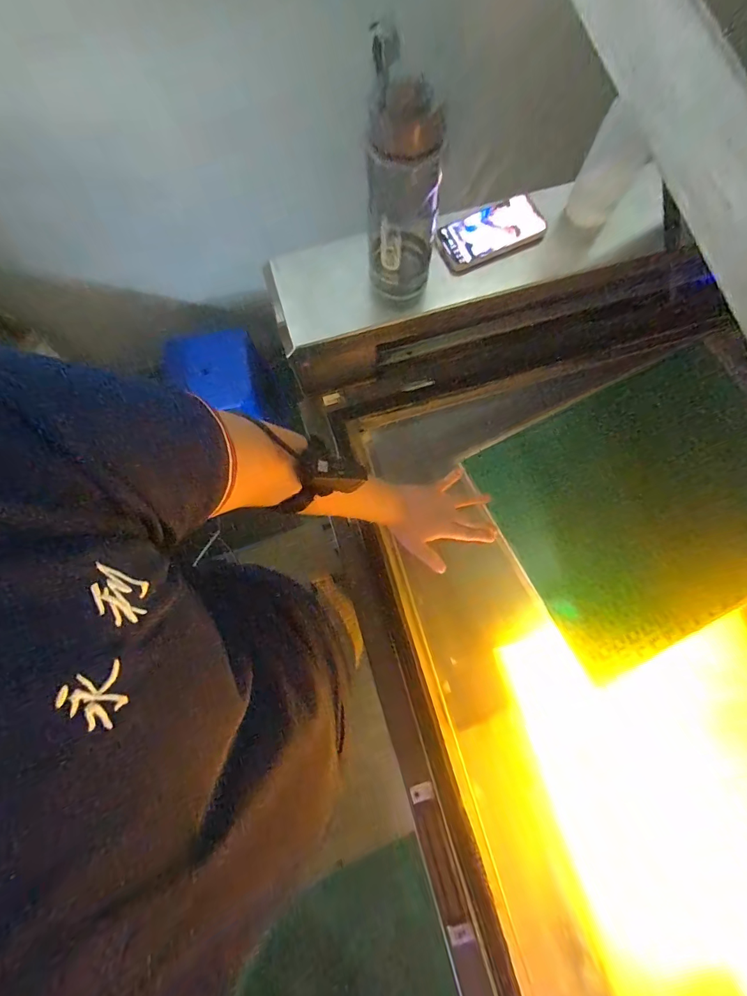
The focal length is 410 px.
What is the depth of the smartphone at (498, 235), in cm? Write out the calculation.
Edge pixels: (440, 255), (540, 212)
Real size across the view ≈ 16.8 cm
Size in pixels = √((540 − 440)² + (255 − 212)²) = 109 px
Depth = focal length × real size ÷ size in pixels = 410 × 16.8 ÷ 109 = 63.2 cm
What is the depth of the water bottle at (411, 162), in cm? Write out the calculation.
Edge pixels: (395, 28), (395, 302)
Real size across the view ≈ 34.1 cm
Size in pixels = 302 − 28 = 274 px
Depth = focal length × real size ÷ size in pixels = 410 × 34.1 ÷ 274 = 51.0 cm
